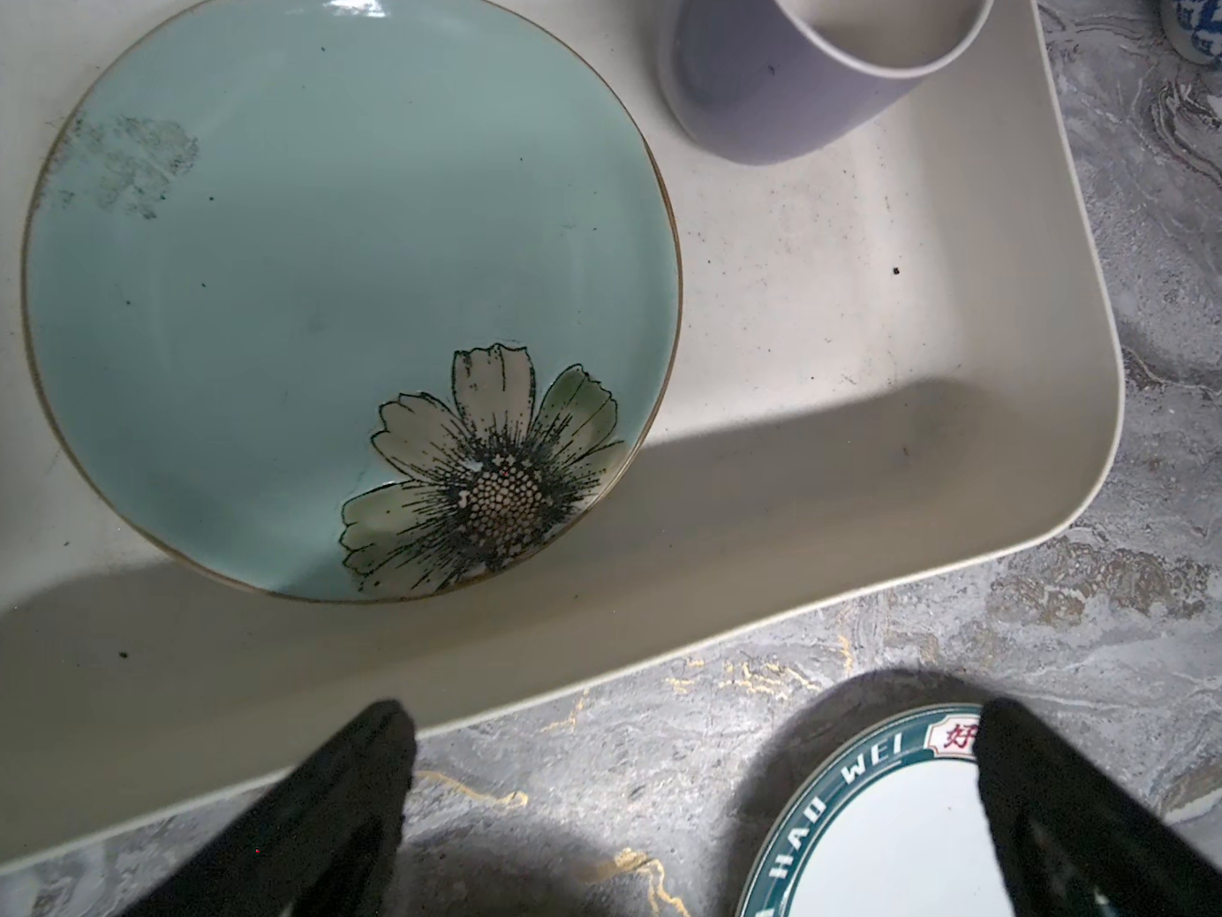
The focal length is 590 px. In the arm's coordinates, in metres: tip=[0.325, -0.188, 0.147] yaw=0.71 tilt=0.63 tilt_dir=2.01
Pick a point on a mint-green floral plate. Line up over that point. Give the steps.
Mint-green floral plate: pixel (355, 269)
Going straight down, the gripper lands at: (650, 652)
Error right in the image ≈ -0.096 m
Error up in the image ≈ 0.110 m
Image right, in the arm's axes = (cos(yaw), sin(yaw)) = (cos(0.71), sin(0.71)) = (0.758, 0.652)
Image up, in the arm's axes = (-sin(yaw), cos(yaw)) = (-0.652, 0.758)
Move = error right × image right + error up × image up = -0.096 × (0.758, 0.652) + 0.110 × (-0.652, 0.758) = (-0.144, 0.021) m
Goal = tip + move = (0.325, -0.188) + (-0.144, 0.021) = (0.181, -0.167) m
Distance to move = √((-0.144)² + 0.021²) = 0.146 m
Lined up to begin with (within 0.02 m)? 0.146 ≥ 0.02, so no
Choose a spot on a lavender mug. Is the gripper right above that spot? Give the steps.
Lavender mug: pixel (761, 49)
Going straight down, the gripper lands at: (650, 652)
Error right in the image ≈ 0.029 m
Error up in the image ≈ 0.155 m
Image right, in the arm's axes = (cos(yaw), sin(yaw)) = (cos(0.71), sin(0.71)) = (0.758, 0.652)
Image up, in the arm's axes = (-sin(yaw), cos(yaw)) = (-0.652, 0.758)
Move = error right × image right + error up × image up = 0.029 × (0.758, 0.652) + 0.155 × (-0.652, 0.758) = (-0.079, 0.136) m
Goal = tip + move = (0.325, -0.188) + (-0.079, 0.136) = (0.246, -0.052) m
Distance to move = √((-0.079)² + 0.136²) = 0.157 m
Lined up (within 0.02 m)? 0.157 ≥ 0.02, so no
